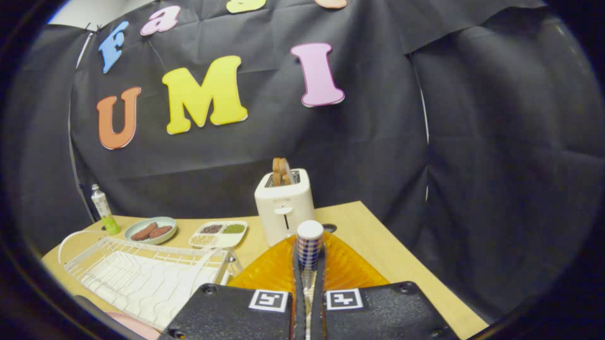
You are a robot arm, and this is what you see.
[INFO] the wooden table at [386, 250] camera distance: 37.5cm
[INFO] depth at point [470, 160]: 50.8cm
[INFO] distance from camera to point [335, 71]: 69.8cm
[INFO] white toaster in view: yes
